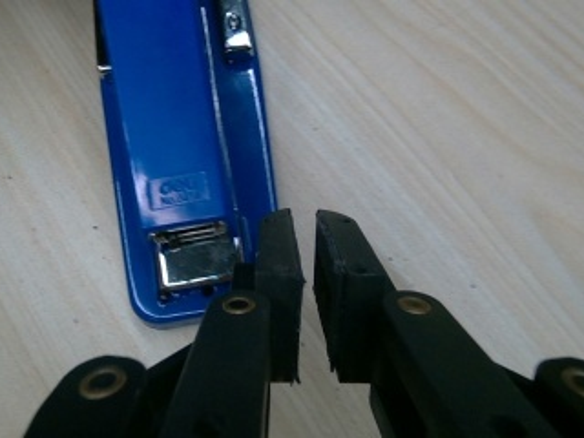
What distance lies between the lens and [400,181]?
14.1cm

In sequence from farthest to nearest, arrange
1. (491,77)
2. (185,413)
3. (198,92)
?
1. (491,77)
2. (198,92)
3. (185,413)

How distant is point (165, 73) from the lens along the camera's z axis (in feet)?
0.327

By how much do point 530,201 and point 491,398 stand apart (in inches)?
4.40

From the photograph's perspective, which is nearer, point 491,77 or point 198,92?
point 198,92

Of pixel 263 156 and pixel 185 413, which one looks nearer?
pixel 185 413

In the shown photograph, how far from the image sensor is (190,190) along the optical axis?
0.096m

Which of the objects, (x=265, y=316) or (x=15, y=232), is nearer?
(x=265, y=316)

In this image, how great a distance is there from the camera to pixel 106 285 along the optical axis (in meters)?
0.126

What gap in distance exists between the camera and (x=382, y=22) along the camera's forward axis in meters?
0.159

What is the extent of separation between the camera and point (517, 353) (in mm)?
128

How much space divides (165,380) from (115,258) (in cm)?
7.9

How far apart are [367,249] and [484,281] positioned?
7.3 centimetres

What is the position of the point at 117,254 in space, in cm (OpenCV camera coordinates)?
(-5.8, 1.2, 12.9)

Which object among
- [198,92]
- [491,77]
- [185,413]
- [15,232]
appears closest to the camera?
[185,413]

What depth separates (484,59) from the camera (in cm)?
15.7

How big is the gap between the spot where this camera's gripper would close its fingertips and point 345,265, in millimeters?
38

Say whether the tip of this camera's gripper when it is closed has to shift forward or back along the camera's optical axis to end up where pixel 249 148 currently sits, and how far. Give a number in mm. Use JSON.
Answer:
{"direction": "forward", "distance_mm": 26}

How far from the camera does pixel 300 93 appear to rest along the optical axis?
148 mm

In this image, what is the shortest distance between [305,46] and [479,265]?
0.334 feet

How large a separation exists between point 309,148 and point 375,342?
8.4cm

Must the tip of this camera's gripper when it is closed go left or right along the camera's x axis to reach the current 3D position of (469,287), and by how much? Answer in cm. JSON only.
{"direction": "right", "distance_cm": 5.6}

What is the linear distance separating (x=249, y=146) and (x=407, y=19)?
85 millimetres

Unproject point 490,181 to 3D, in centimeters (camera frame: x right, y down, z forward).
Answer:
(6.9, -1.3, 14.3)

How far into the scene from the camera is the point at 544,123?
151 mm

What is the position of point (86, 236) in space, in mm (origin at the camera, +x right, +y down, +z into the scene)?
(-69, 6, 130)

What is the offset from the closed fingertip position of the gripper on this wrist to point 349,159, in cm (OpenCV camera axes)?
(1.8, -2.8, 3.0)
